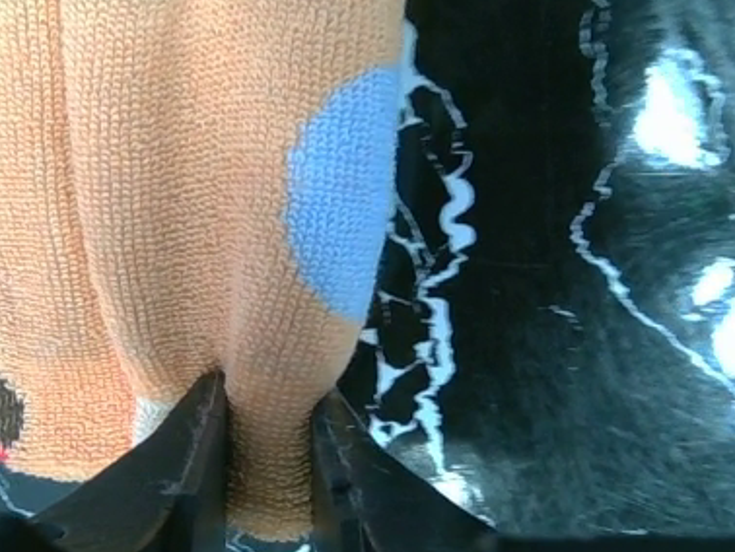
more remote of pixel (x=417, y=300) and pixel (x=127, y=41): Pixel (x=417, y=300).
more remote of pixel (x=183, y=20) and pixel (x=611, y=348): Pixel (x=611, y=348).
depth reading for the orange towel @ (x=47, y=166): 13.0 cm.
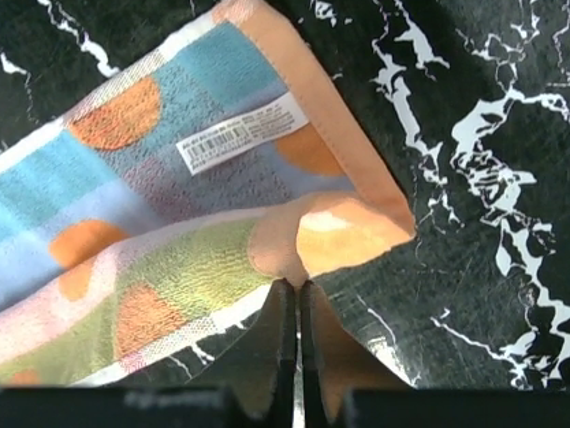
depth reading for the white label @ (x=241, y=134): 22.8 cm.
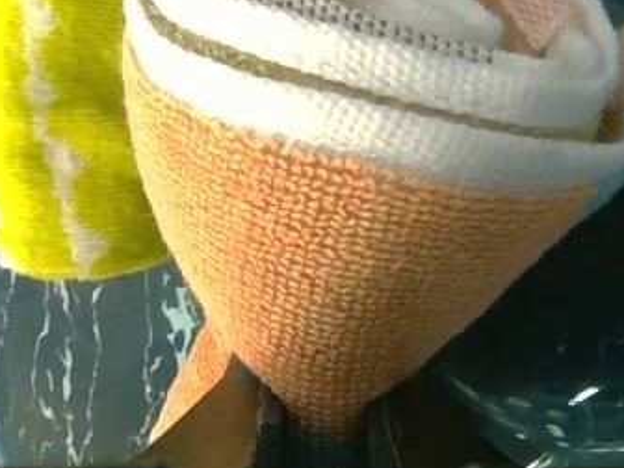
depth reading for the orange towel @ (x=350, y=247): 8.8 cm.
